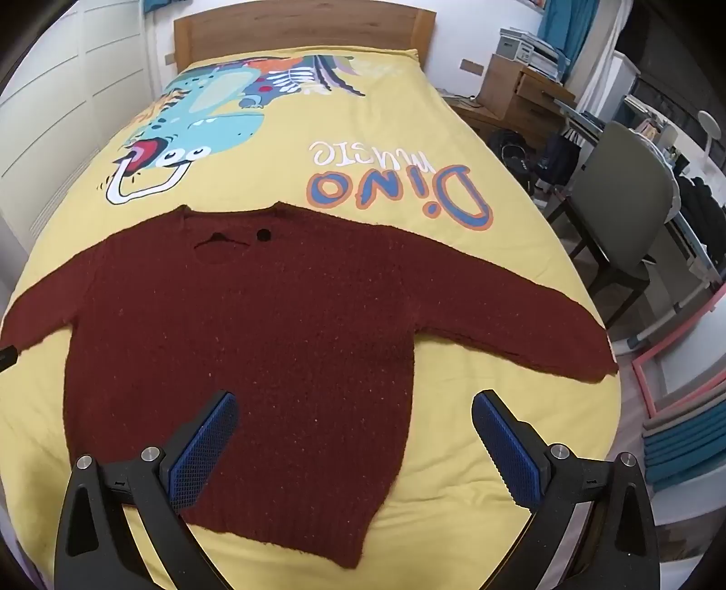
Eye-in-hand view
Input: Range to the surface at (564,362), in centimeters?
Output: About 33.4cm from the camera.
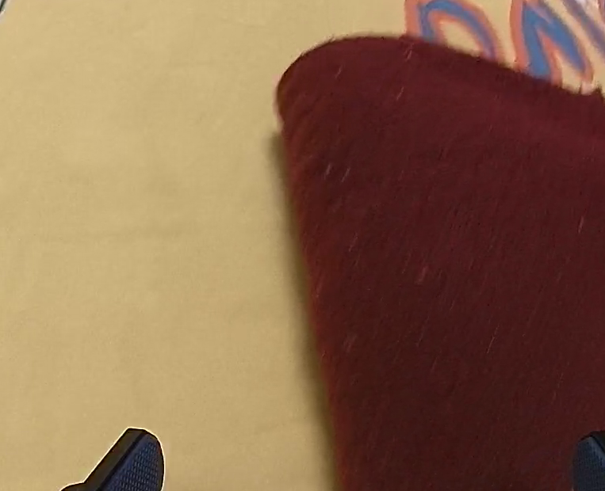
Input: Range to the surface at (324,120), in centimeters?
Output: About 19.4cm from the camera.
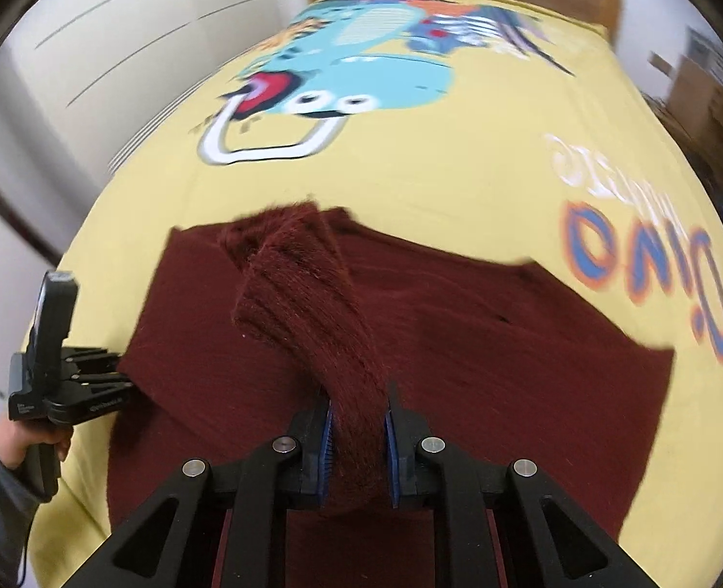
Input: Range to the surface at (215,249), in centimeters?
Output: About 25.7cm from the camera.
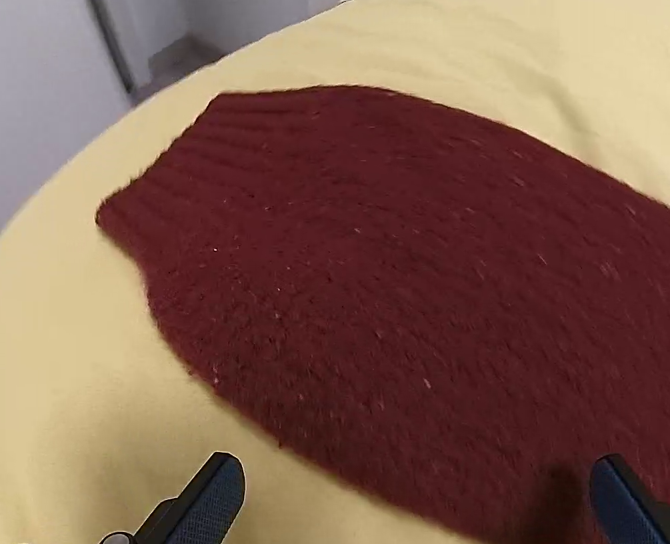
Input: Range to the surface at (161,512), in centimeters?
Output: About 8.0cm from the camera.
